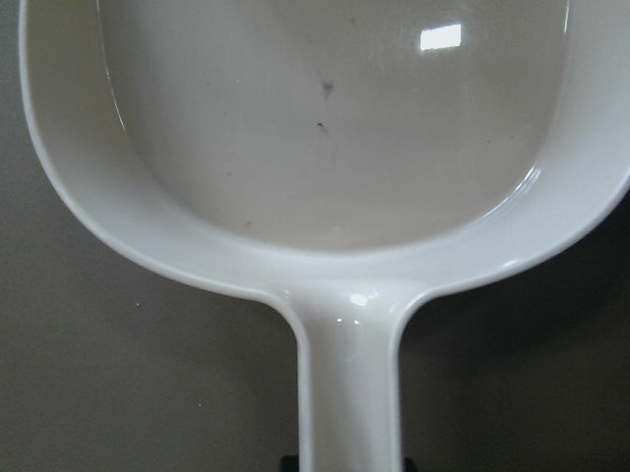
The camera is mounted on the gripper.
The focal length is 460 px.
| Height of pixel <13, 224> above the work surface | 0.0cm. |
